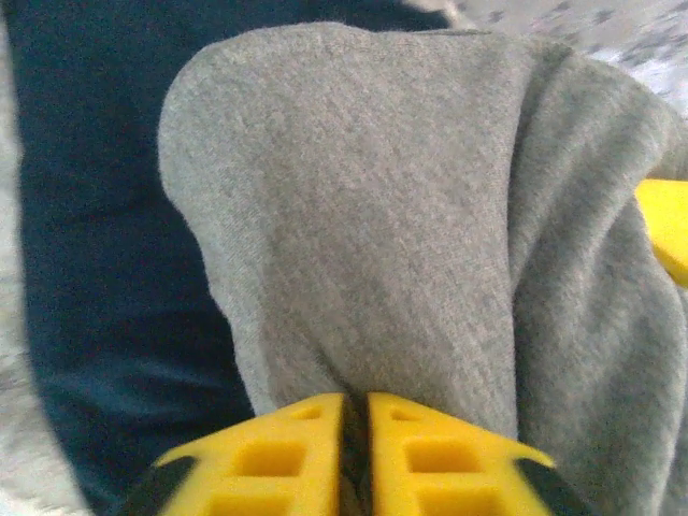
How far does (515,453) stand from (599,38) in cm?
42.8

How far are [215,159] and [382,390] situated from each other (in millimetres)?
65

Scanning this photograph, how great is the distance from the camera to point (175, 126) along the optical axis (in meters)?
0.104

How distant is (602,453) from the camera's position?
10.3 centimetres

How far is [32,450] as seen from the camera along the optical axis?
0.162 m

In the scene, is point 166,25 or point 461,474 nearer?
point 461,474

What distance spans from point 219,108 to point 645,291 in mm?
119

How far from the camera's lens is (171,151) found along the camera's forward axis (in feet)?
0.346

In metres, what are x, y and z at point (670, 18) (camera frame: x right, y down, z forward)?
(0.263, -0.197, 0.343)

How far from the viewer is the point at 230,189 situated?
9.8cm

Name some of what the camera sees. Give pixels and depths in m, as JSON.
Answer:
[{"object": "grey cloth", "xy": [407, 215], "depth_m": 0.096}]

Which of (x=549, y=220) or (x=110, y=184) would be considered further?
(x=110, y=184)

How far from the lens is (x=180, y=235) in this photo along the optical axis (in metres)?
0.190

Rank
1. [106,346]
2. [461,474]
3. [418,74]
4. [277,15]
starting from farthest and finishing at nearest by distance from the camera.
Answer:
[277,15] > [106,346] > [418,74] > [461,474]

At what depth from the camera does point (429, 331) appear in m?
0.089

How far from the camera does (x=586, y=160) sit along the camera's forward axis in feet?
0.384

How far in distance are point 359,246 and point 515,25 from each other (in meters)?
0.383

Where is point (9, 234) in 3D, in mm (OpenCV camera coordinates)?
(-136, -10, 166)
